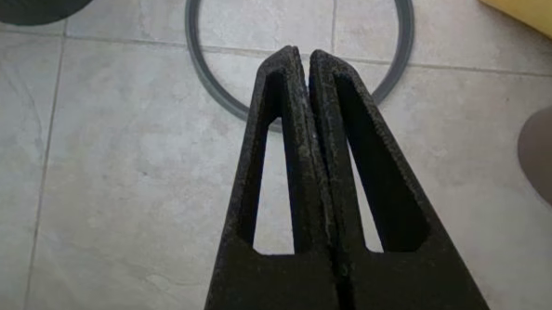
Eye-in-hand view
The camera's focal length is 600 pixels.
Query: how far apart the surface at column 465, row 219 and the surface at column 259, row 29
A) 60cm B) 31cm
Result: B
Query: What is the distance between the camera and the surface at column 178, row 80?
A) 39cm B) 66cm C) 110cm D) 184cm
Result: B
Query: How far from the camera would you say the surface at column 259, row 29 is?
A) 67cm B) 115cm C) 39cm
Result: A
